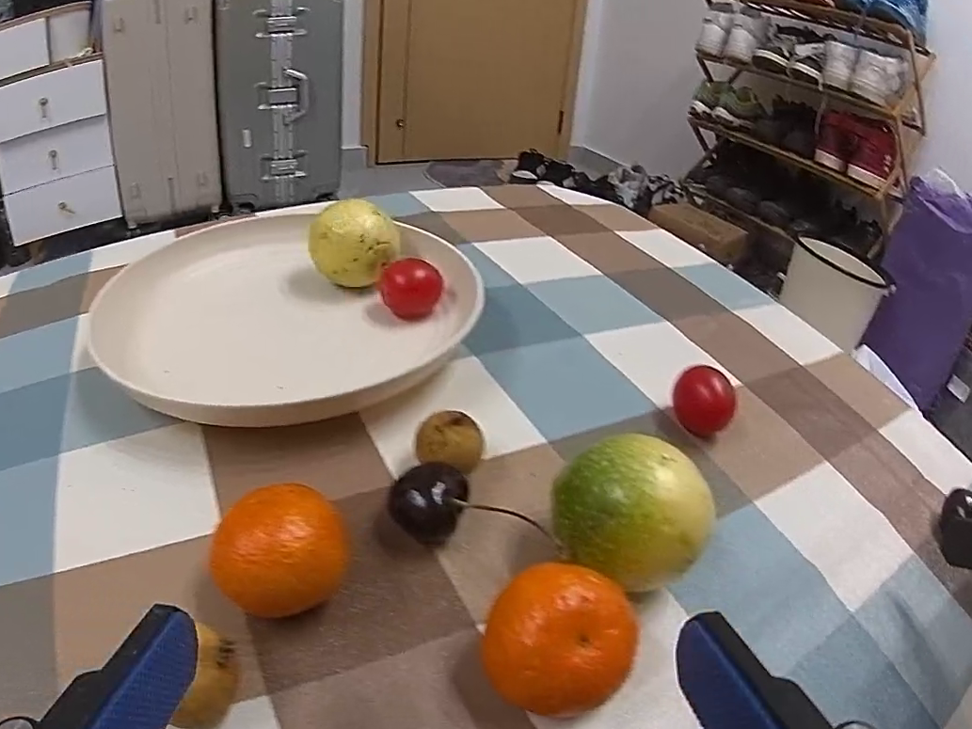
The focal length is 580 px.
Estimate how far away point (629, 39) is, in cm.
235.6
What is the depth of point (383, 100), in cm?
248.0
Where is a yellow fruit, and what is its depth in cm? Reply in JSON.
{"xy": [355, 243], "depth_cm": 34.6}
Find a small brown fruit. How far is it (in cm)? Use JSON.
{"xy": [449, 440], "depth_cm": 23.9}
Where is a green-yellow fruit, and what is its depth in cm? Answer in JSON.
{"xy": [632, 511], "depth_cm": 18.6}
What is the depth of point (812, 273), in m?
1.193
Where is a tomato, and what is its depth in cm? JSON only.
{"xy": [411, 288], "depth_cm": 33.3}
